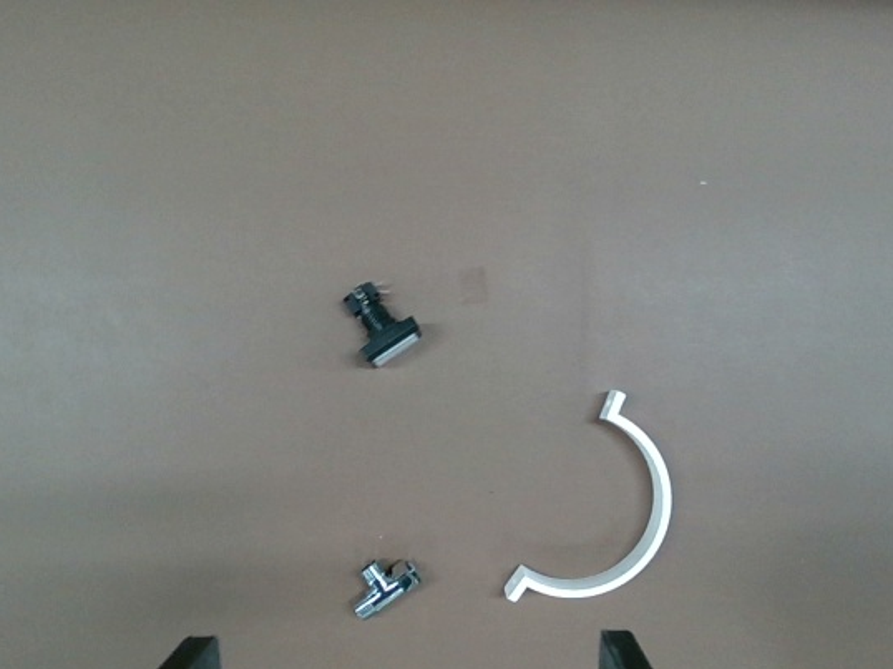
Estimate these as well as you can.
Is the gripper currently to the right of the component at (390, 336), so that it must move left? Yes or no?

Yes.

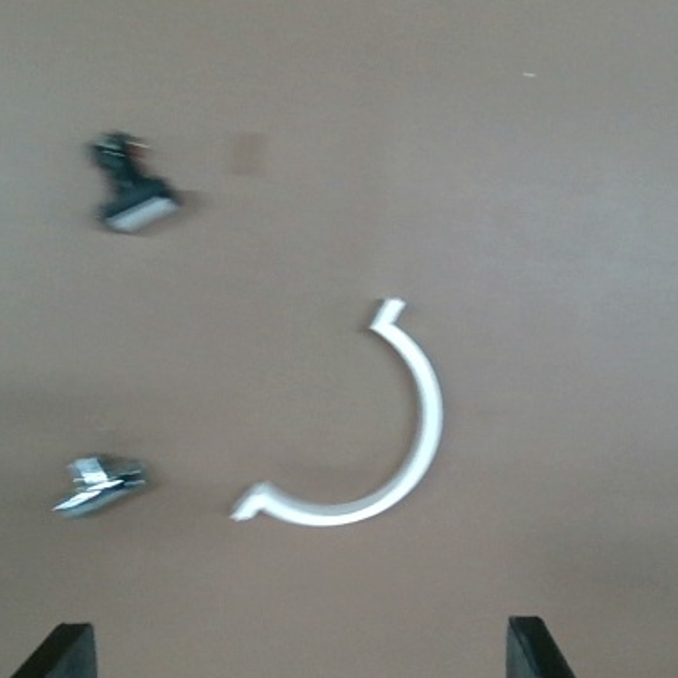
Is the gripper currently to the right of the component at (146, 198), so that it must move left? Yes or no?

Yes.

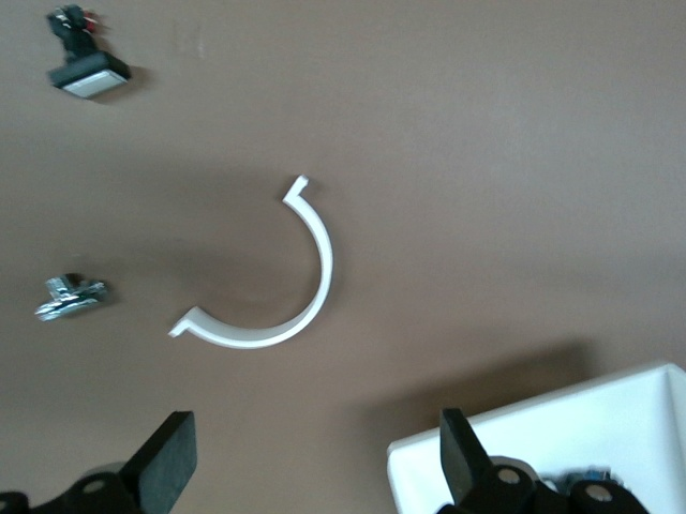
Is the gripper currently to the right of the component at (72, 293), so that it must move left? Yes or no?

Yes.

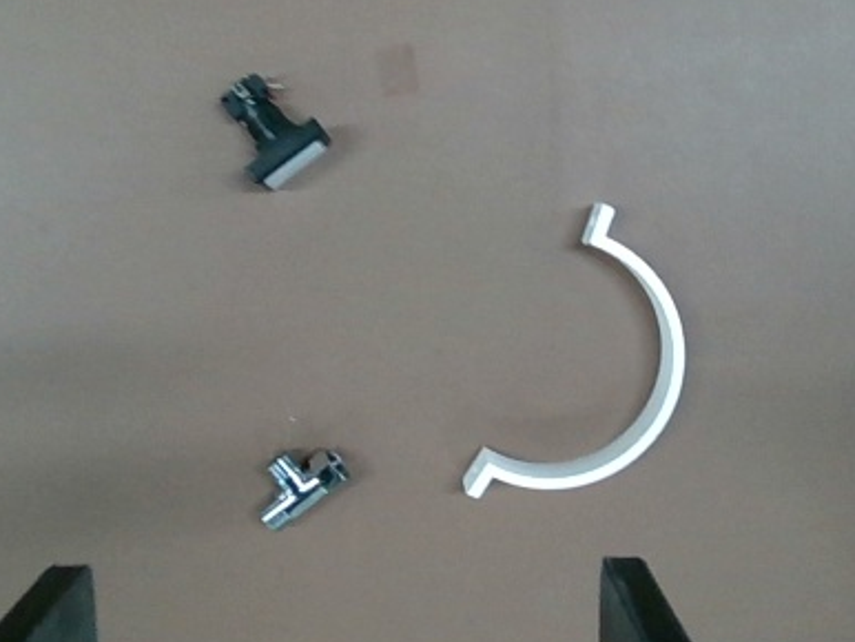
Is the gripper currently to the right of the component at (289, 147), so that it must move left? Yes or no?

Yes.

